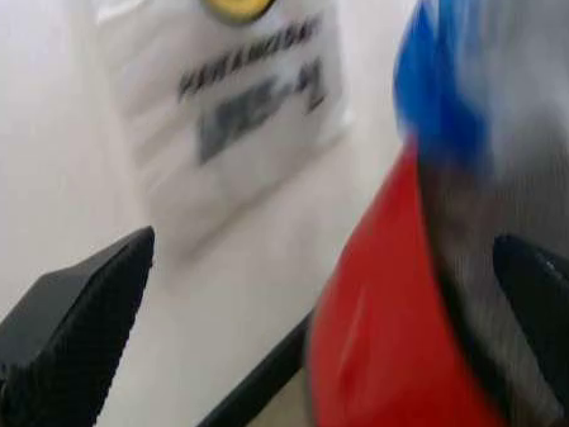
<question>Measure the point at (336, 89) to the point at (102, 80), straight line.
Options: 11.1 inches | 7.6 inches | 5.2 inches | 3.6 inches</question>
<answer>11.1 inches</answer>
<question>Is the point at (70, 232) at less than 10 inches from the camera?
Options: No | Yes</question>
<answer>No</answer>
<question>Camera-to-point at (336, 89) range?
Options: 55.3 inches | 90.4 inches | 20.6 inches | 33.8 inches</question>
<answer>20.6 inches</answer>
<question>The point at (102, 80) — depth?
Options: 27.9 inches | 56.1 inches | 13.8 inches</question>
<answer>13.8 inches</answer>
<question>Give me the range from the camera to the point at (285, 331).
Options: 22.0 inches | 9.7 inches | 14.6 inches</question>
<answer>22.0 inches</answer>
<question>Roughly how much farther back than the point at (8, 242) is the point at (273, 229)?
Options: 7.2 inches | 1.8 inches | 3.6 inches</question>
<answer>7.2 inches</answer>
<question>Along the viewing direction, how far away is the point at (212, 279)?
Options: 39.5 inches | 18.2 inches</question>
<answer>18.2 inches</answer>
